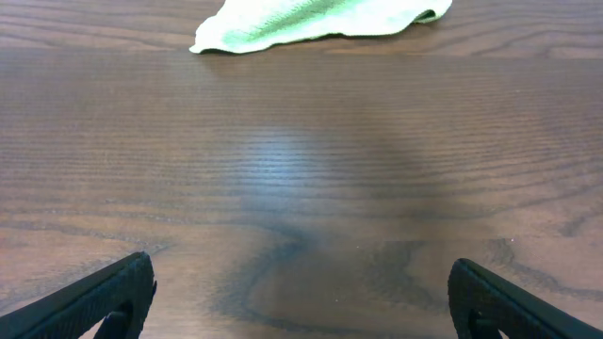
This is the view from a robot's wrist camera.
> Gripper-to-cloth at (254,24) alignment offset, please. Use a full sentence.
In the plane perpendicular to the gripper's axis, the tool must move to align with the cloth by 0.041 m to the left and 0.076 m up.
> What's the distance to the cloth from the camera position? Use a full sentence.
In camera coordinates, the cloth has a depth of 0.273 m.
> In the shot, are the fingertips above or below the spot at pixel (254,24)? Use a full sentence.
In the shot, the fingertips are below the spot at pixel (254,24).
